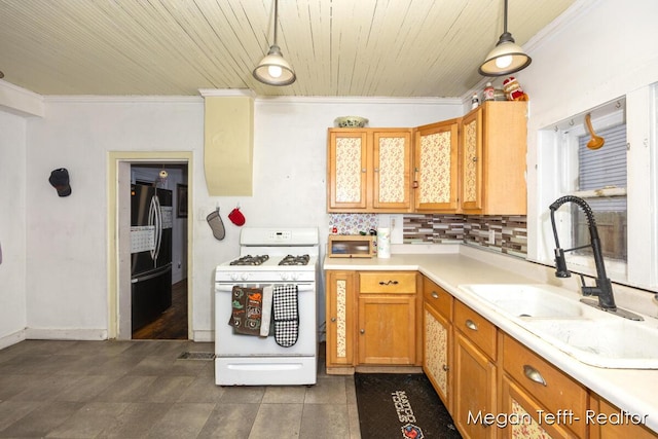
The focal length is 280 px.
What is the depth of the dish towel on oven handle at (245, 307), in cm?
201.4
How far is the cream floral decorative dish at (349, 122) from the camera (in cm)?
261.9
